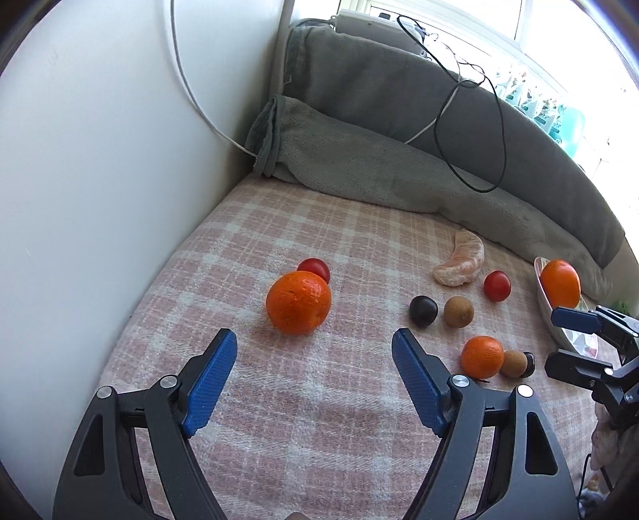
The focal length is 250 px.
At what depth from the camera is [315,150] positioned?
0.864 ft

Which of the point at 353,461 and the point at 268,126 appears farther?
the point at 268,126

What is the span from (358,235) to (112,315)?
221mm

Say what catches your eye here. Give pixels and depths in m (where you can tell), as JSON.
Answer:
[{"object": "mandarin", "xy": [298, 301], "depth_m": 0.136}, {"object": "checked cloth", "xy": [319, 440], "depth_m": 0.110}, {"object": "wall", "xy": [100, 159]}, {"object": "small tomato", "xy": [314, 270]}]

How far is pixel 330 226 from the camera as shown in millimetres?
239

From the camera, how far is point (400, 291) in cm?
19.8

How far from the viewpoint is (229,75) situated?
0.570 feet

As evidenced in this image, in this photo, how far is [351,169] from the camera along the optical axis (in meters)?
0.276

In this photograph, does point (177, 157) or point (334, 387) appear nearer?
point (334, 387)

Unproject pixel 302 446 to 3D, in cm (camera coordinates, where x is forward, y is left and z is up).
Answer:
(10.5, 0.6, -9.6)

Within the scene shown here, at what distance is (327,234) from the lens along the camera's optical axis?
0.755ft

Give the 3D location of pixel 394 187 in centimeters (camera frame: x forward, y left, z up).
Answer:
(27.7, -9.8, 9.5)

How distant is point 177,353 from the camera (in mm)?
127

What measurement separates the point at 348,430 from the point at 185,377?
0.095 m

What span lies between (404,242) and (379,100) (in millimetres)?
190

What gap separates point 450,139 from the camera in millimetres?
265

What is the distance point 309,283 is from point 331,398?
0.069 metres

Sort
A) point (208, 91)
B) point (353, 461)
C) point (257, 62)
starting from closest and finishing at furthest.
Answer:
point (353, 461), point (208, 91), point (257, 62)
